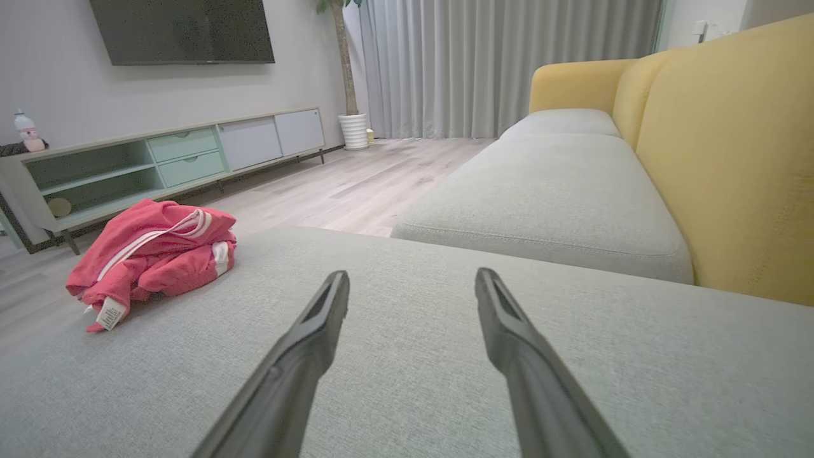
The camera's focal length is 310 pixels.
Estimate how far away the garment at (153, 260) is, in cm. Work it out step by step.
Actual size ≈ 13.0 cm
Opposite edges: (129, 208), (170, 295)
Size in the image = √((170 - 129)² + (295 - 208)²) = 96 px
Depth = focal length × actual size / size in the image = 310 × 13.0 / 96 = 42.0 cm
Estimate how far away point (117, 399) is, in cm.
27.0
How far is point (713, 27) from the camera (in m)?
1.409
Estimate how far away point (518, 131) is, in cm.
157.2
